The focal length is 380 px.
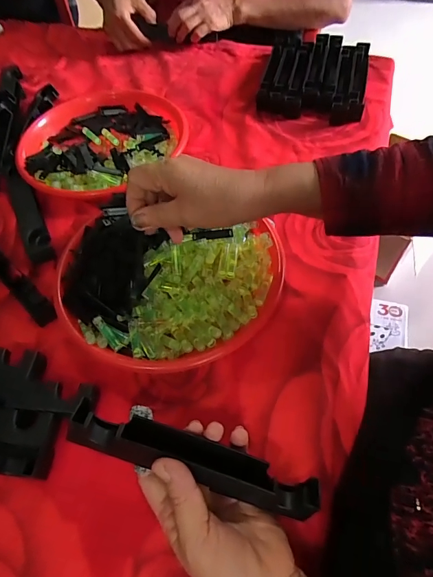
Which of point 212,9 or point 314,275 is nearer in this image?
point 314,275

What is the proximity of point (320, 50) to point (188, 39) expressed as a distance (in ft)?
0.86

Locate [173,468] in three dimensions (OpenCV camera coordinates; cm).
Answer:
(-3.0, 12.8, 27.1)

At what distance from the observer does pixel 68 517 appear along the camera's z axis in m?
0.33

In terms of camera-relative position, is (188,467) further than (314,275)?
No

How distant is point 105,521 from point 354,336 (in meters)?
0.30

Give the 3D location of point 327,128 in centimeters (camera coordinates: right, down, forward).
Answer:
(17.4, -25.0, 59.9)

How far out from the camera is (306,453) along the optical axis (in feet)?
1.12

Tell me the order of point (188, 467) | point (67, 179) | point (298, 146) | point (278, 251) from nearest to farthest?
point (188, 467)
point (278, 251)
point (67, 179)
point (298, 146)

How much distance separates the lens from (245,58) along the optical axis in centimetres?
72.8

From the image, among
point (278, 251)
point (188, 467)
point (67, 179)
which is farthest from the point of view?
point (67, 179)

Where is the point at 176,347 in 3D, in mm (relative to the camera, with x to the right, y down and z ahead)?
(-39, 59, 379)

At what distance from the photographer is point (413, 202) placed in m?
0.33

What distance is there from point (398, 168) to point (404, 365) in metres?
0.23

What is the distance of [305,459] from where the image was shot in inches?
13.34

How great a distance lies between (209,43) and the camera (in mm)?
765

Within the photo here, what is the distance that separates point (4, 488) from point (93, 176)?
37.9 centimetres

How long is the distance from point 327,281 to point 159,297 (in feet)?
0.63

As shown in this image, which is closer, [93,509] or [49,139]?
[93,509]

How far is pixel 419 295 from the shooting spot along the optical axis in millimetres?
1013

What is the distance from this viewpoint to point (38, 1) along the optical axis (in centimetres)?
98.1

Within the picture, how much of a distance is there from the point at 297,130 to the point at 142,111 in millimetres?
258

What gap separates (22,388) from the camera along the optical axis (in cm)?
36.9
